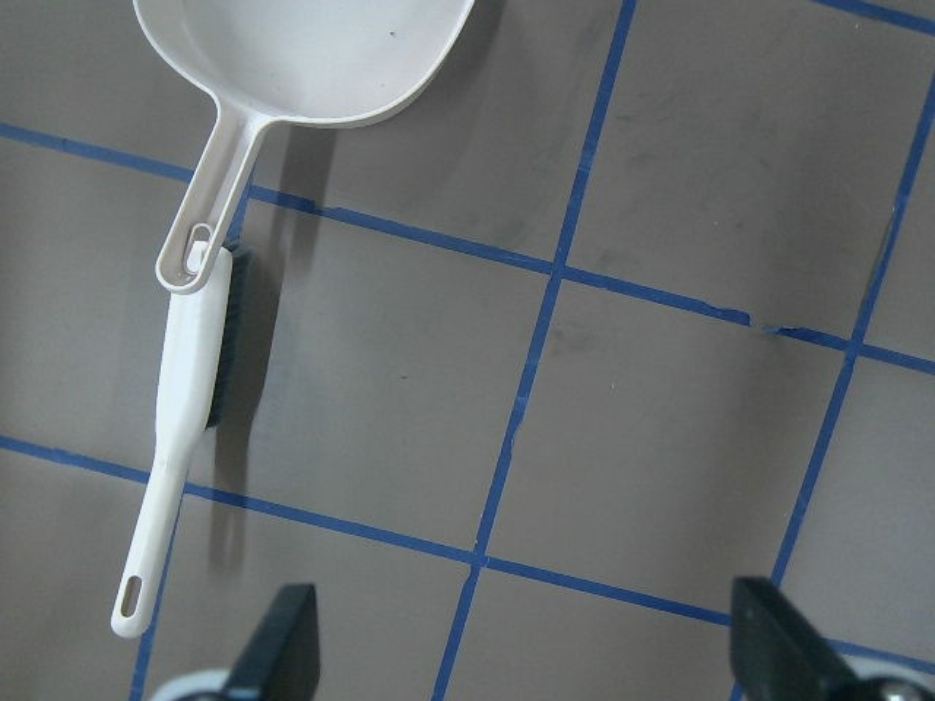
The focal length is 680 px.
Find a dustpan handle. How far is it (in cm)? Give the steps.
Pixel: (222, 171)
Edge pixels: (175, 292), (243, 111)
Size in pixels = sqrt((243 - 175)^2 + (292 - 111)^2) = 193 px
Actual size: about 12.6 cm
Distance = focal length * actual size / size in pixels = 680 * 12.6 / 193 = 44.4 cm
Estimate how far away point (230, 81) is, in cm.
50.0
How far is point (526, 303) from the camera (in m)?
0.521
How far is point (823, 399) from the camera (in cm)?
52.8
